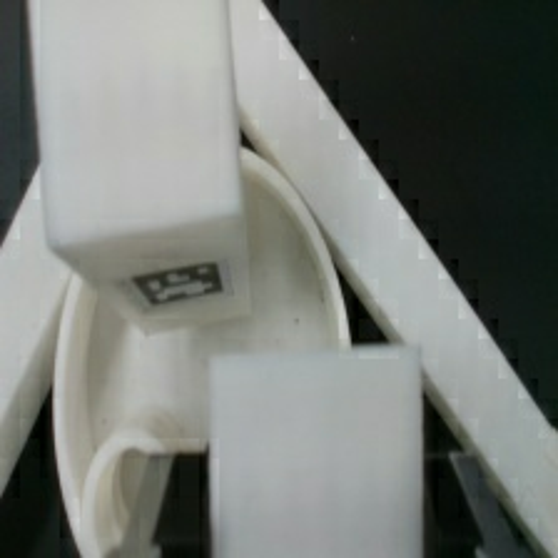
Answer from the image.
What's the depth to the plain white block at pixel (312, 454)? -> Approximately 7 cm.
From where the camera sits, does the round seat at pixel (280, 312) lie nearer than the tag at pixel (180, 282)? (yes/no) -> No.
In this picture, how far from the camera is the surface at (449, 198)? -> Approximately 17 cm.
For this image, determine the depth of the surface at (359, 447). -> Approximately 7 cm.
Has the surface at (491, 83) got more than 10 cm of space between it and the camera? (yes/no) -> Yes.
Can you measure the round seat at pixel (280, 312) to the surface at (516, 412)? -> Approximately 9 cm.
